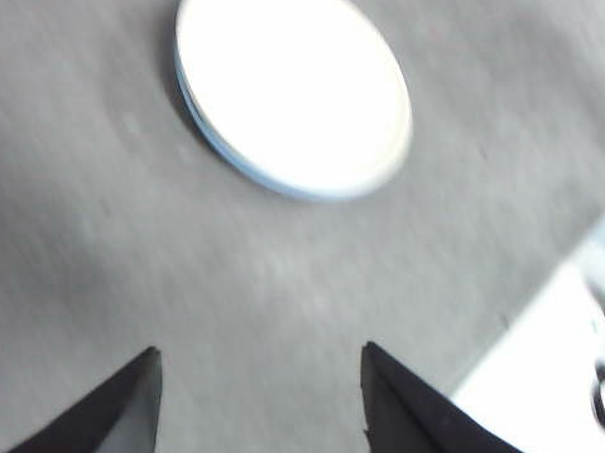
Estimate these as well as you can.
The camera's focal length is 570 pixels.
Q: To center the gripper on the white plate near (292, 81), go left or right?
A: Right
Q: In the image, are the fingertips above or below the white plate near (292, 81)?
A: Below
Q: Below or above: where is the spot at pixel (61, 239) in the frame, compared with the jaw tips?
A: Above
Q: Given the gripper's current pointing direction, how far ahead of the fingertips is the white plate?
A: 383 millimeters
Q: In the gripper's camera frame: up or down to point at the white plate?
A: Up
